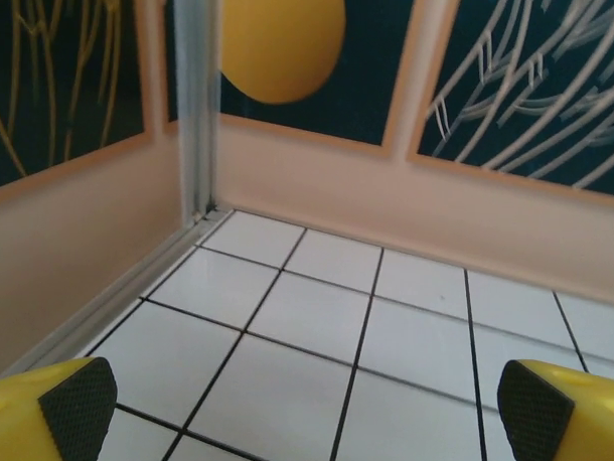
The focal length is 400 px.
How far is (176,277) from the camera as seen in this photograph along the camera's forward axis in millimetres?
397

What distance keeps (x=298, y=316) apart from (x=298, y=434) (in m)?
0.117

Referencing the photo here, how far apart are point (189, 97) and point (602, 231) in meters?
0.507

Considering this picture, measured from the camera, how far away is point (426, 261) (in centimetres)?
48.1

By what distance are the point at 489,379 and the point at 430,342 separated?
0.183 ft

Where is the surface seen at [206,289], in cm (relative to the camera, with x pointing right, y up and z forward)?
(-9.8, -5.7, 38.7)

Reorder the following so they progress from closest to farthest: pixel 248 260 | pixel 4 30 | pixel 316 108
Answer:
pixel 4 30 → pixel 248 260 → pixel 316 108

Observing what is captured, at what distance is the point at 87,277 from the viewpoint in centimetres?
37.7

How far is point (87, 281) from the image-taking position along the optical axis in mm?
377

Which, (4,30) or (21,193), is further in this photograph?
(21,193)

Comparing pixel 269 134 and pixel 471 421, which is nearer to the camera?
pixel 471 421

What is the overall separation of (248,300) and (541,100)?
14.29 inches

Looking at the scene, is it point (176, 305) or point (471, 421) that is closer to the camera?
point (471, 421)

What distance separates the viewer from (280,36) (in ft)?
1.502

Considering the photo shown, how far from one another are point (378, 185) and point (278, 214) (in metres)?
0.149

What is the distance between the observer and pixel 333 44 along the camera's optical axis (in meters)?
0.446

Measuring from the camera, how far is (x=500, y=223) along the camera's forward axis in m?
0.481

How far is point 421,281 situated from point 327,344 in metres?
0.154

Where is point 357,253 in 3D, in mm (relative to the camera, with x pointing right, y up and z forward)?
(61, -27, 478)

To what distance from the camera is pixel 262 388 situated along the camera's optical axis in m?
0.298

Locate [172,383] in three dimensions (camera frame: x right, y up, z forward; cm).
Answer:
(-9.9, -11.3, 29.1)

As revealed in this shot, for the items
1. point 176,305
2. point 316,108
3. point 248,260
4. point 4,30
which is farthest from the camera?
point 316,108

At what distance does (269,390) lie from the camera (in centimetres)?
29.7
